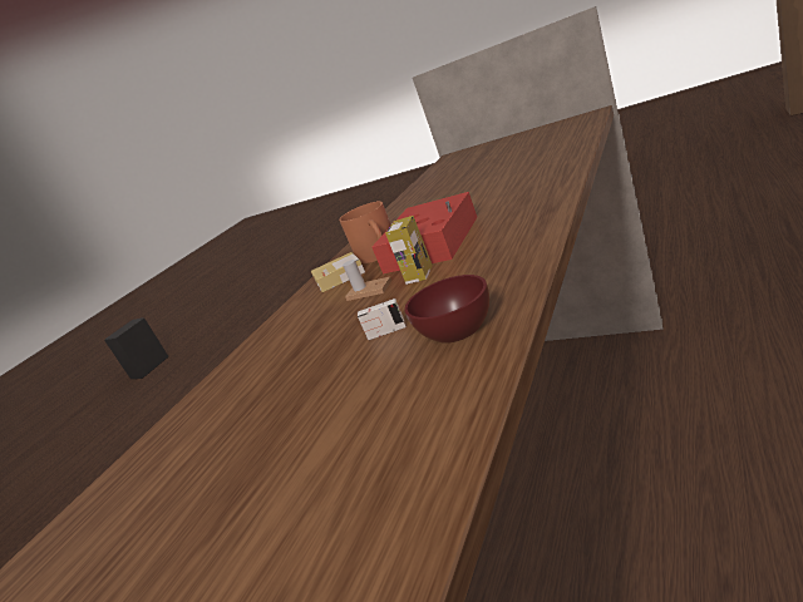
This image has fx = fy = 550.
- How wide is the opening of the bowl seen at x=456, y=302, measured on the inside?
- 9.7 centimeters.
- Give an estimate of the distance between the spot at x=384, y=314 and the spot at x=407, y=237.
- 16.0 centimeters.
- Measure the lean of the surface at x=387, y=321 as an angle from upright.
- 0°.
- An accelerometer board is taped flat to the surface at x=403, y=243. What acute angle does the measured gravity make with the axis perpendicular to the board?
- 90°.
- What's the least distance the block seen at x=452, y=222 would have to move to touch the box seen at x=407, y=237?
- 1.2 centimeters.
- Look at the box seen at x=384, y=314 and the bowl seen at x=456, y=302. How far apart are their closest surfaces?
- 3.3 centimeters.
